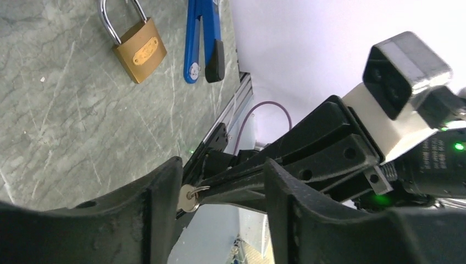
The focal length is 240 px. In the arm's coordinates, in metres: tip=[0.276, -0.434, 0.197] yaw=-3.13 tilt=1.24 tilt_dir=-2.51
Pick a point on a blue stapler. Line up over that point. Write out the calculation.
Blue stapler: at (207, 12)
Where the gripper would land: (47, 126)
Error right in the picture ≈ 0.231 m
Error up in the picture ≈ 0.128 m
Picture right, in the arm's axes = (cos(yaw), sin(yaw)) = (cos(-3.13), sin(-3.13)) = (-1.000, -0.012)
Picture up, in the arm's axes = (-sin(yaw), cos(yaw)) = (0.012, -1.000)
Move = error right · picture right + error up · picture up = 0.231 · (-1.000, -0.012) + 0.128 · (0.012, -1.000) = (-0.229, -0.131) m
Target = tip + move = (0.276, -0.434) + (-0.229, -0.131) = (0.047, -0.565) m
Length of the move = √((-0.229)² + (-0.131)²) = 0.264 m
Lined up before moving (within 0.02 m)? 0.264 ≥ 0.02, so no
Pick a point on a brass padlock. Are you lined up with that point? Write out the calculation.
Brass padlock: at (139, 50)
Where the gripper would land: (47, 126)
Error right in the picture ≈ 0.104 m
Error up in the picture ≈ 0.069 m
Picture right, in the arm's axes = (cos(yaw), sin(yaw)) = (cos(-3.13), sin(-3.13)) = (-1.000, -0.012)
Picture up, in the arm's axes = (-sin(yaw), cos(yaw)) = (0.012, -1.000)
Move = error right · picture right + error up · picture up = 0.104 · (-1.000, -0.012) + 0.069 · (0.012, -1.000) = (-0.103, -0.070) m
Target = tip + move = (0.276, -0.434) + (-0.103, -0.070) = (0.173, -0.504) m
Length of the move = √((-0.103)² + (-0.070)²) = 0.125 m
Lined up (within 0.02 m)? 0.125 ≥ 0.02, so no
